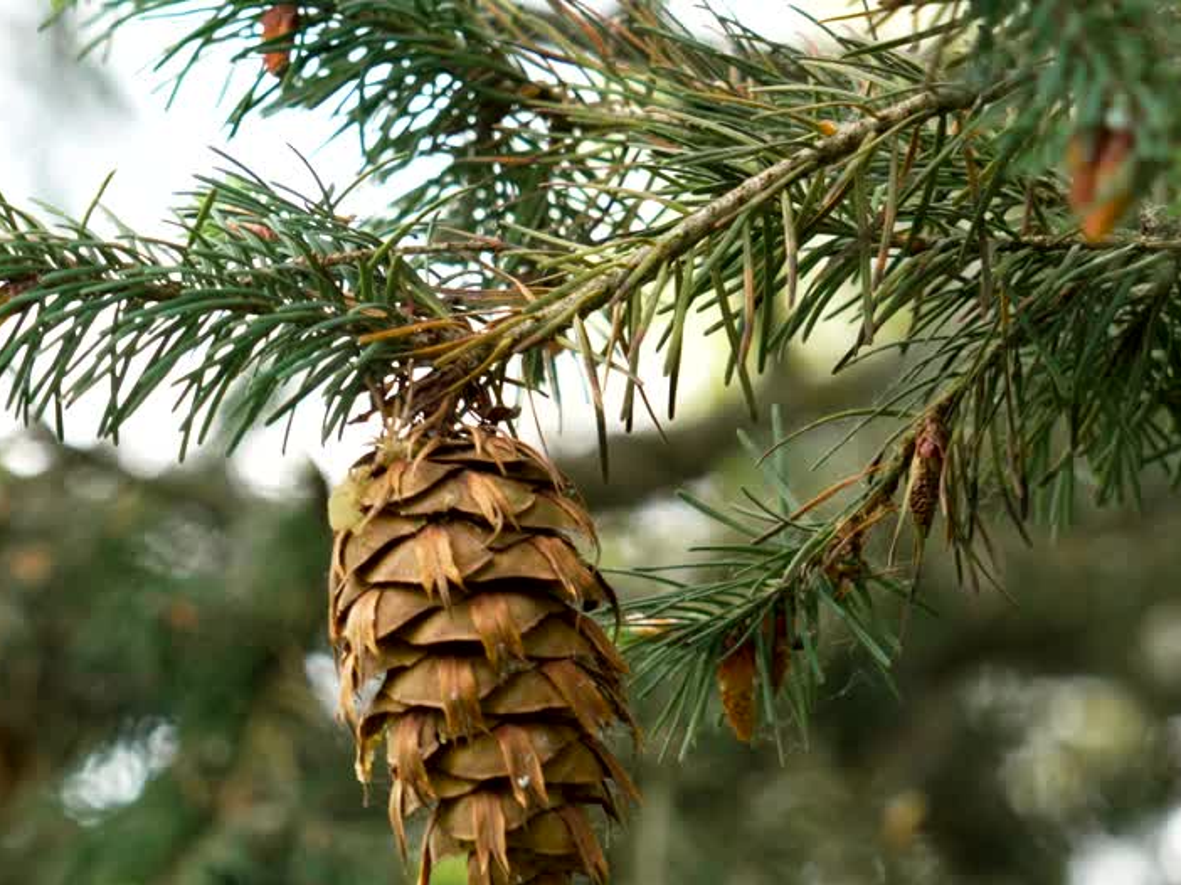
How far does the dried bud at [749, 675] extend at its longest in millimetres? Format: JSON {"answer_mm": 19}
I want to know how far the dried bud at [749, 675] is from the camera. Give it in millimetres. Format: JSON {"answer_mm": 341}
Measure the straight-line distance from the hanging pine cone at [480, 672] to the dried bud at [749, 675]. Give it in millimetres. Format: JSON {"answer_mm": 49}
